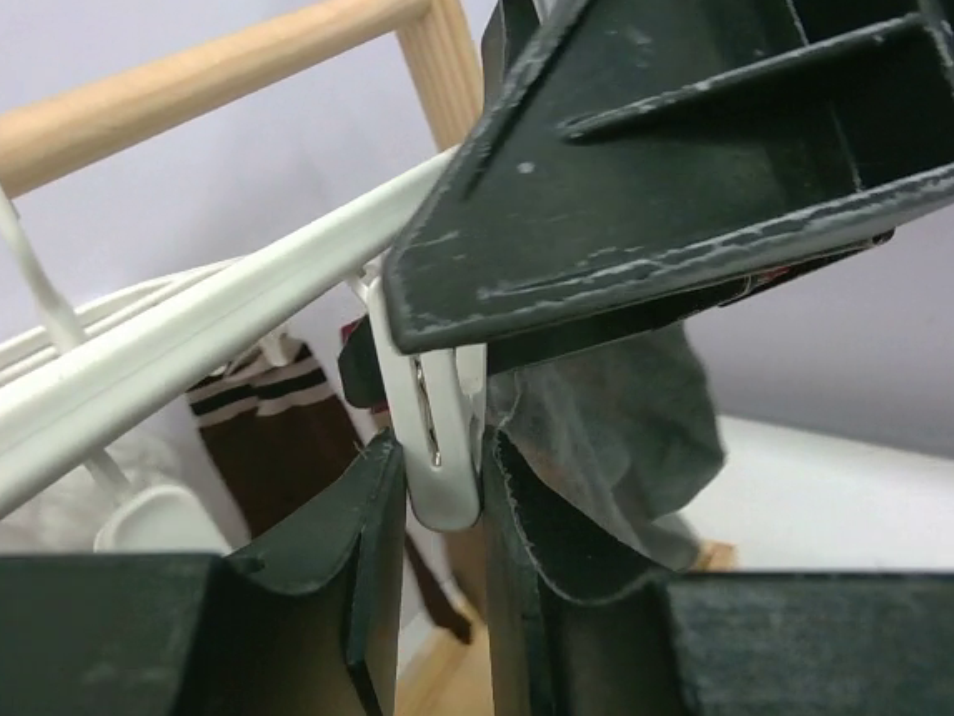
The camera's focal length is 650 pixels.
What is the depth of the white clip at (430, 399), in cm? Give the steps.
Actual span ≈ 2.0 cm
Endpoints: (390, 410), (484, 386)
Span in the image = √((484 - 390)² + (410 - 386)²) = 97 px
Depth = focal length · actual span / span in the image = 650 · 2.0 / 97 = 13.4 cm
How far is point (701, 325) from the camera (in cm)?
83.3
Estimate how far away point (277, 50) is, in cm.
32.7
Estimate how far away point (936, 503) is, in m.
0.608
